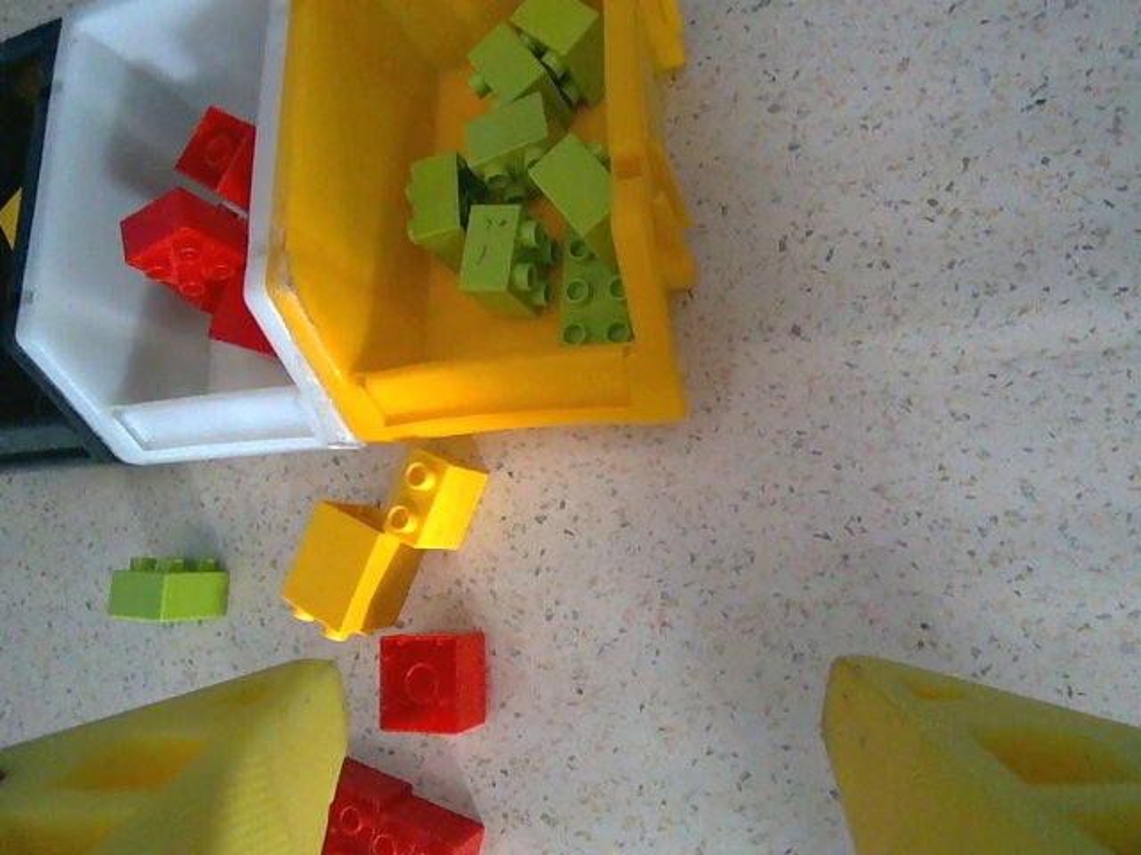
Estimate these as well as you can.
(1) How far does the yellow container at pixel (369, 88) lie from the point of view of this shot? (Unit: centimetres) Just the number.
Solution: 25.5
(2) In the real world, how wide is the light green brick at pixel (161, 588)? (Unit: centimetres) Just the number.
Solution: 2.4
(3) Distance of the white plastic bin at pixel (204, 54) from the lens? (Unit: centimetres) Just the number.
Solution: 29.0
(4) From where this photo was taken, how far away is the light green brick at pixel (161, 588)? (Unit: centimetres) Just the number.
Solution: 27.4
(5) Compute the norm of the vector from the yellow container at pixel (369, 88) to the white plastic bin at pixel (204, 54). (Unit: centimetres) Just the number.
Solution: 9.4
